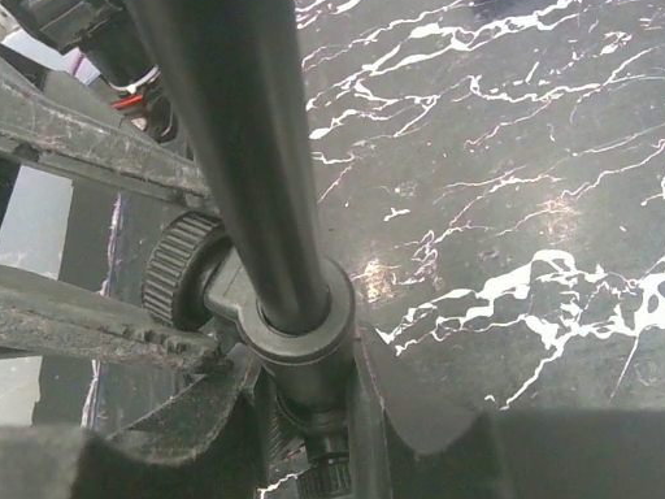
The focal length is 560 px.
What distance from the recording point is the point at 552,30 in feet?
1.224

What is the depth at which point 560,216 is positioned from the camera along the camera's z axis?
1.005 feet

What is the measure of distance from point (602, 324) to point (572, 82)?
0.159 m

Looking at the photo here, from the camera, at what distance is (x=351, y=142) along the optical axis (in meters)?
0.396

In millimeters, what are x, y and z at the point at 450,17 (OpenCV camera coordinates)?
(87, -171, 418)

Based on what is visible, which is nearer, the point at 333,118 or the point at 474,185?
the point at 474,185

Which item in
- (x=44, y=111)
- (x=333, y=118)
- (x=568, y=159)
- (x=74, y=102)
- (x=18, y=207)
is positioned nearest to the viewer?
(x=44, y=111)

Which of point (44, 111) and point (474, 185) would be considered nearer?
point (44, 111)

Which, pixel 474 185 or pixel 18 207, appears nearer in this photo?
pixel 474 185

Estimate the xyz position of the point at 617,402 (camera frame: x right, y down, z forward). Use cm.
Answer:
(12.7, 6.8, 25.1)

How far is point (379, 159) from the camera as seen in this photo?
377 millimetres

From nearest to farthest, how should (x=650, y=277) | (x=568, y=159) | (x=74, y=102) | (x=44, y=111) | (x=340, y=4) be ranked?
(x=44, y=111), (x=74, y=102), (x=650, y=277), (x=568, y=159), (x=340, y=4)

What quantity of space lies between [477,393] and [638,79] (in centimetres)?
20.6

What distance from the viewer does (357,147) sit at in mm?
391

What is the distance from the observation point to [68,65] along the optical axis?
2.082 feet

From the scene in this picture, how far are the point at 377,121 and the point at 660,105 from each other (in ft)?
0.561

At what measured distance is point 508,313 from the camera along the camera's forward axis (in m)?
0.291

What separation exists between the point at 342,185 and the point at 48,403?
0.254 metres

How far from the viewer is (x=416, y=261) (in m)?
0.328

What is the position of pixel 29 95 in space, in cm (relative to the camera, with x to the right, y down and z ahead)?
(-4.8, -2.5, 8.8)

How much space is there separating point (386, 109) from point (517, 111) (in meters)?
0.090

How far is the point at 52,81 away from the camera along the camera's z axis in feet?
0.453

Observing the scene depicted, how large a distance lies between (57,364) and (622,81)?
0.417 metres
